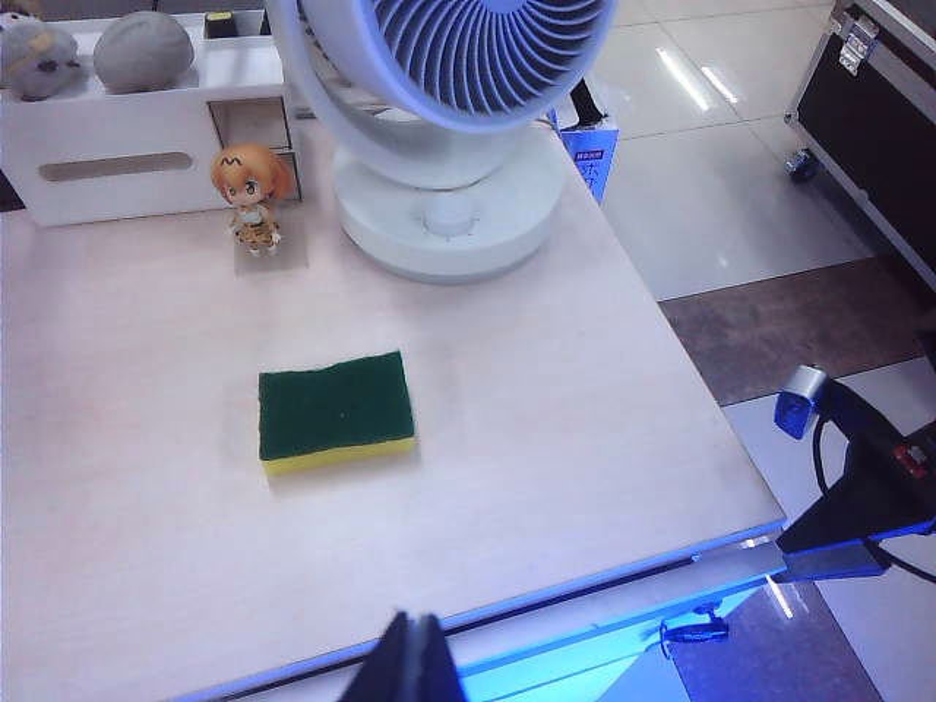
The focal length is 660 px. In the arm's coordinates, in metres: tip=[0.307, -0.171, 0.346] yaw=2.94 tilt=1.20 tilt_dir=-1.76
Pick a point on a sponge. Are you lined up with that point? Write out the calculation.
Sponge: pixel (345, 410)
Where the gripper would land, going straight down: below the image
Gap right in the image ≈ -0.090 m
Gap up in the image ≈ 0.230 m
Image right, in the arm's axes = (cos(yaw), sin(yaw)) = (cos(2.94), sin(2.94)) = (-0.980, 0.200)
Image up, in the arm's axes = (-sin(yaw), cos(yaw)) = (-0.200, -0.980)
Move = gap right × image right + gap up × image up = -0.090 × (-0.980, 0.200) + 0.230 × (-0.200, -0.980) = (0.042, -0.243) m
Target = tip + move = (0.307, -0.171) + (0.042, -0.243) = (0.349, -0.414) m
Distance to move = √(0.042² + (-0.243)²) = 0.247 m
Lined up (within 0.02 m)? 0.247 ≥ 0.02, so no
